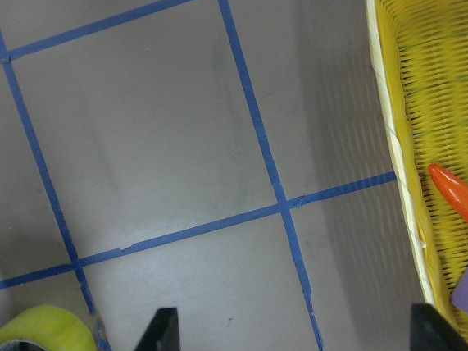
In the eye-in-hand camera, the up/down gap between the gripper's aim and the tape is 5.1 in down.
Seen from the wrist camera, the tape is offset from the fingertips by 9.4 in to the left.
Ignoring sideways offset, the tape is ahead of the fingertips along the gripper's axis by 8.8 in.
